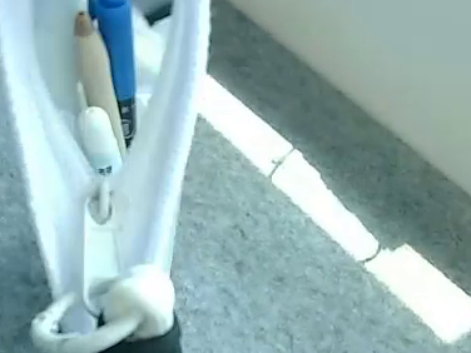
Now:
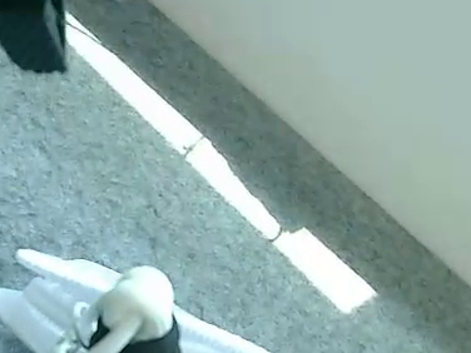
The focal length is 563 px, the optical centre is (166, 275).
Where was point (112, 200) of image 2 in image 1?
[196, 223]
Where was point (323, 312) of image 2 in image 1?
[428, 339]
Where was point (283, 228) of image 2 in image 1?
[382, 245]
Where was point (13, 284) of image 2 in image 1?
hidden
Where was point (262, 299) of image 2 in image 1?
[358, 325]
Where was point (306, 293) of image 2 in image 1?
[408, 318]
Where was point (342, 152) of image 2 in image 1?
[450, 157]
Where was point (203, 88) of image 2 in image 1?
[293, 95]
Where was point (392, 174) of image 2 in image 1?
out of view
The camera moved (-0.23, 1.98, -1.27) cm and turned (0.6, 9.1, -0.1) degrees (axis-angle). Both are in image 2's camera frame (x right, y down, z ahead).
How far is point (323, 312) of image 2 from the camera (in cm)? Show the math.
In image 1: (428, 339)
Lens distortion: small
Corrected for the turn = (428, 339) rotated by (-0.6, -9.1, 0.1) degrees = (326, 341)
Shift in y = 341 - 312 = 29 px
Pixels from centre = 341 - 275 = 66 px
Depth = (focal length * move down - pixels from centre * move ahead) / shift = (563 * 1.98 - 66 * (-1.27)) / 29 = (1114.74 - (-83.82)) / 29 = 1198.56 / 29 = 41.3 cm
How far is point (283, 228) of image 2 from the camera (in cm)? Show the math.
In image 1: (382, 245)
Lens distortion: small
Corrected for the turn = (382, 245) rotated by (-0.6, -9.1, 0.1) degrees = (285, 252)
Shift in y = 252 - 228 = 24 px
Pixels from centre = 252 - 275 = -23 px
Depth = (focal length * move down - pixels from centre * move ahead) / shift = (563 * 1.98 - (-23) * (-1.27)) / 24 = (1114.74 - 29.21) / 24 = 1085.53 / 24 = 45.2 cm
